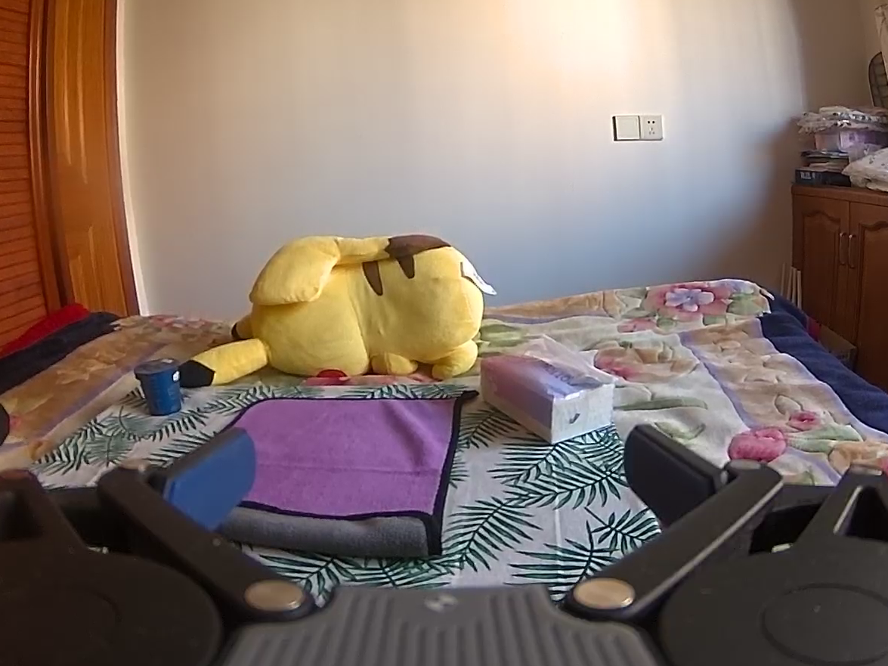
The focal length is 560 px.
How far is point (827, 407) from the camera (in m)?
0.58
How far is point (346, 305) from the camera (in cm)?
86.3
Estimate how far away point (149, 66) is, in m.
1.83
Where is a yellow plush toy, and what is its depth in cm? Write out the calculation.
Position in the image: (354, 307)
Endpoints: (333, 237), (337, 370)
Size in pixels = sqrt((337 - 333)^2 + (370 - 237)^2) = 133 px
Actual size ≈ 21.3 cm
Depth = focal length * actual size / size in pixels = 560 * 21.3 / 133 = 89.7 cm
